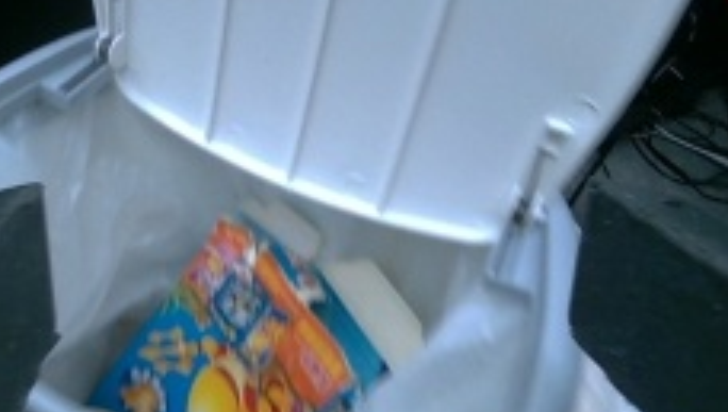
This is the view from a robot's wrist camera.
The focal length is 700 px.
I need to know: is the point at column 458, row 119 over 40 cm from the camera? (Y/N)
N
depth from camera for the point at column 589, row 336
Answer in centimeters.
9.8 cm
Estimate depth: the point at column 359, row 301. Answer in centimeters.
27.4 cm
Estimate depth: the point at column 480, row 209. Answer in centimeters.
21.7 cm
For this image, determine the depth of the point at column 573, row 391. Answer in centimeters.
17.1 cm
